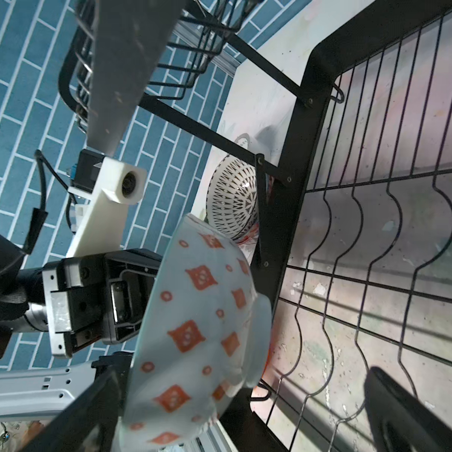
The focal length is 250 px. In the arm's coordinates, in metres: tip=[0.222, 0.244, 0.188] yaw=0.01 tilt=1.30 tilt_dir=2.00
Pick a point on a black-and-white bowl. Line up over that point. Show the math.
Black-and-white bowl: pixel (232, 195)
Spot straight below the gripper: (441, 399)
Gap right in the picture ≈ -0.159 m
Gap up in the picture ≈ 0.266 m
Picture right, in the arm's axes = (cos(yaw), sin(yaw)) = (cos(0.01), sin(0.01)) = (1.000, 0.010)
Picture up, in the arm's axes = (-sin(yaw), cos(yaw)) = (-0.010, 1.000)
Move = gap right * picture right + gap up * picture up = -0.159 * (1.000, 0.010) + 0.266 * (-0.010, 1.000) = (-0.162, 0.264) m
New position = tip + move = (0.222, 0.244) + (-0.162, 0.264) = (0.060, 0.508) m
Distance to move = sqrt((-0.162)^2 + 0.264^2) = 0.310 m
Lined up before moving (within 0.02 m)? 0.310 >= 0.02, so no
